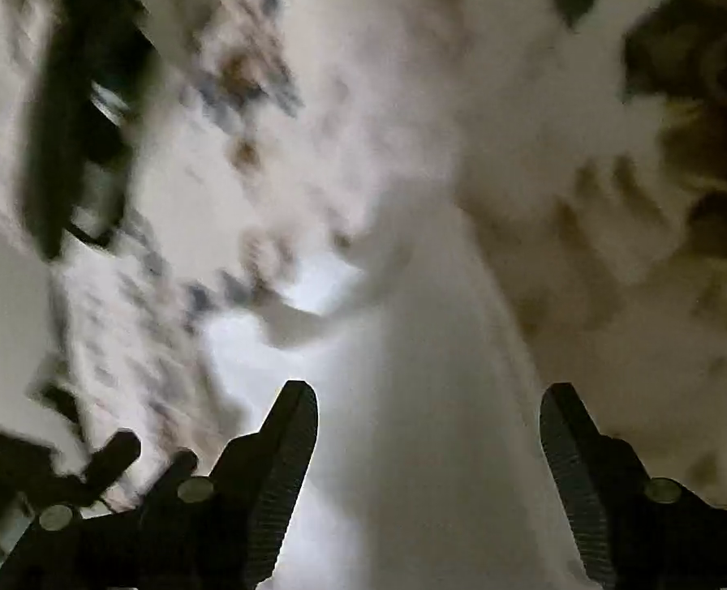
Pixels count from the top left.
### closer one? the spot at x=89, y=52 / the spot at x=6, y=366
The spot at x=89, y=52.

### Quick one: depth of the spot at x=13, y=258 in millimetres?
1927 mm.

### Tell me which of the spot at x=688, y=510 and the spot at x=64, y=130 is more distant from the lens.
The spot at x=64, y=130.

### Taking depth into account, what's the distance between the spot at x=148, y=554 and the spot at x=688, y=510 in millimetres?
88 mm.

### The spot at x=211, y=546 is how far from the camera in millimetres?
71 mm.

